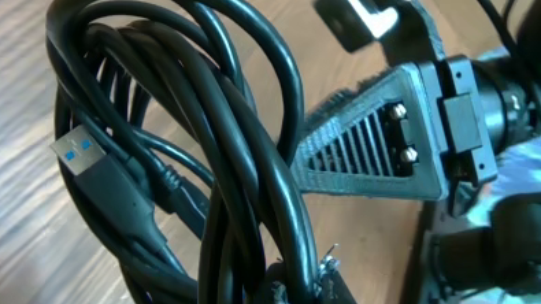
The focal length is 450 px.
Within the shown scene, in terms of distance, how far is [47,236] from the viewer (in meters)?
0.280

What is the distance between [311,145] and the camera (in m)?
0.208

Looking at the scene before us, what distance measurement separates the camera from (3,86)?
0.291m

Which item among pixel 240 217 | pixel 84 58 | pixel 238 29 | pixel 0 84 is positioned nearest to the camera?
pixel 240 217

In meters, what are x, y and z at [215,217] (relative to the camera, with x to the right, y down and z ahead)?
(-0.011, 0.013, 0.095)

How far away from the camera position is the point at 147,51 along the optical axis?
0.335ft

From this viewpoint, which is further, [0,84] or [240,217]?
[0,84]

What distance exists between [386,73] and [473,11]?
76.5 centimetres

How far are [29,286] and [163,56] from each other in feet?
0.729

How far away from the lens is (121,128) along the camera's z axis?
14.1cm

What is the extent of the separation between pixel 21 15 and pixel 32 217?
13.9cm

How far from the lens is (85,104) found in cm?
13.5

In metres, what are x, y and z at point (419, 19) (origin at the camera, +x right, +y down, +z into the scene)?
(0.081, -0.072, 0.232)

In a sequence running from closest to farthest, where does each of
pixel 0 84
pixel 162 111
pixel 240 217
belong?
pixel 240 217 < pixel 0 84 < pixel 162 111

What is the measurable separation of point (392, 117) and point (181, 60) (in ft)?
0.442

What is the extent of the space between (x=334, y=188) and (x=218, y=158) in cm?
12.5

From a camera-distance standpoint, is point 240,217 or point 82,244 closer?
point 240,217

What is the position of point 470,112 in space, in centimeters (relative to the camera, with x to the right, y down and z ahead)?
(9.6, -1.9, 20.5)

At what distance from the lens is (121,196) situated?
0.485 feet

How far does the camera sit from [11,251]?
0.873 ft

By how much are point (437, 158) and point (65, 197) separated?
227mm

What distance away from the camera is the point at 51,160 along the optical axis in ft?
0.970

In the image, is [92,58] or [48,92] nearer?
[92,58]
